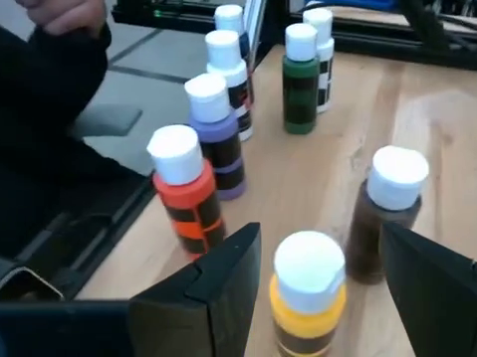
Query: For the slowest grab of the brown bottle at column 389, row 199, should the gripper parked at the left or right edge of the picture be used?
Result: left
Query: The white cap at column 310, row 257 is not as close as the brown bottle at column 389, row 199 to which side edge of the photo, right or left?
Result: right
Query: If they were matching objects, which would take up fewer pixels in this wrist-camera shot, the purple bottle at column 212, row 117 or the white cap at column 310, row 257?
Result: the purple bottle
Query: Suppose the photo is turned upside down. Does the purple bottle at column 212, row 117 end up nearer the top than the brown bottle at column 389, row 199?
Result: no
Query: If x runs from the photo's left edge rightward, is the white cap at column 310, row 257's x minus the purple bottle at column 212, row 117's x positive?
Result: yes
